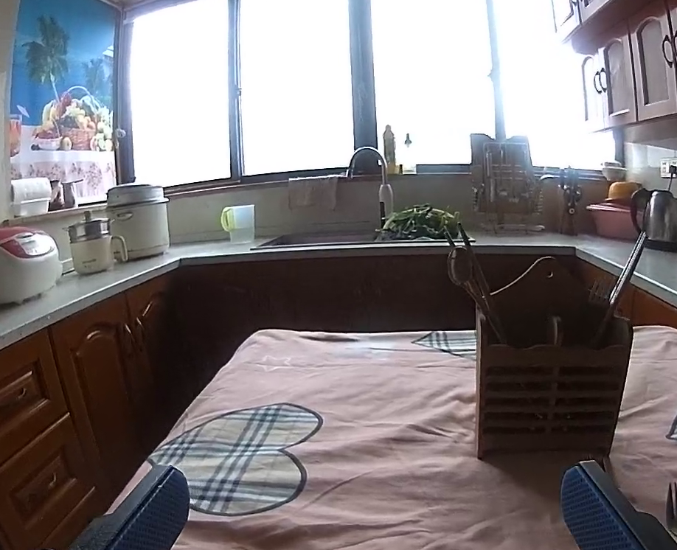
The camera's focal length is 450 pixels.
Query: The holder @ x=552, y=393 is less than 80 cm from camera, true?
Result: Yes.
Query: what depth is the spot at x=528, y=177 at
[cm]
Result: Approx. 174 cm.
Query: Ranking the spot at x=360, y=326 and the spot at x=358, y=74 by distance from the camera, which comes out farther?
Result: The spot at x=358, y=74.
Query: Quick one: depth of the spot at x=396, y=105? [cm]
Result: Approx. 214 cm.
Query: Where along the depth axis is the spot at x=462, y=104, counting from the camera? [cm]
Result: Approx. 208 cm.
Query: i need the depth for the spot at x=525, y=46
[cm]
Result: Approx. 198 cm.
